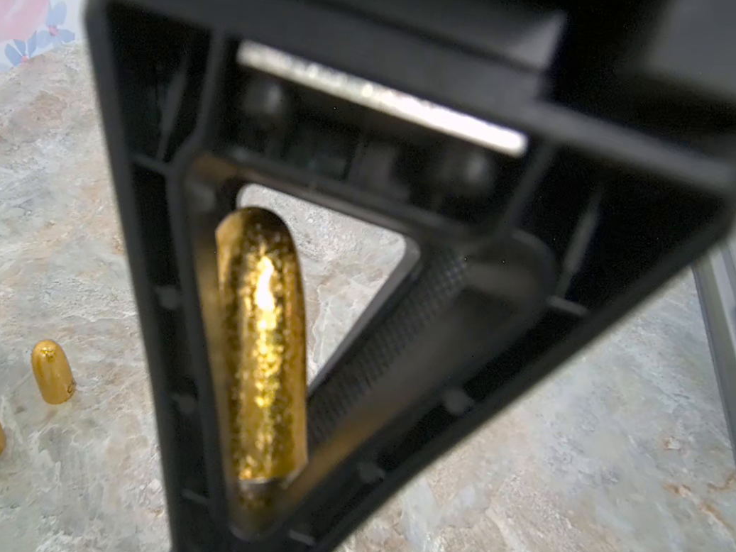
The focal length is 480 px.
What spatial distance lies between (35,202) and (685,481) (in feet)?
1.573

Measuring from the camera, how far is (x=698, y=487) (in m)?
0.334

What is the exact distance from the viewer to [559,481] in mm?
309

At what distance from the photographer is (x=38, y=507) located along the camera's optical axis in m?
0.207

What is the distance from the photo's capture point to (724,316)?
45.5 centimetres

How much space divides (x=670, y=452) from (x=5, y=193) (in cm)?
50.2

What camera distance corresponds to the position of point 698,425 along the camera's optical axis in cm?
36.7

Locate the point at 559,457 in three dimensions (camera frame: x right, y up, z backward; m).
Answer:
(0.107, -0.100, -0.319)

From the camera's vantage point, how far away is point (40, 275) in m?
0.296

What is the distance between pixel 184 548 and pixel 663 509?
32.1cm

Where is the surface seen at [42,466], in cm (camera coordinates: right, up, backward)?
(-17.0, -9.5, -22.0)

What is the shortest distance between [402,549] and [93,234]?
0.951ft

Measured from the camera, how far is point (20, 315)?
0.892ft

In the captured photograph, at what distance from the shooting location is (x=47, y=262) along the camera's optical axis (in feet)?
1.001

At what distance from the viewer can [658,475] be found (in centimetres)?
33.2

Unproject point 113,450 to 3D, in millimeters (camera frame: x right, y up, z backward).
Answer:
(-138, -90, -237)
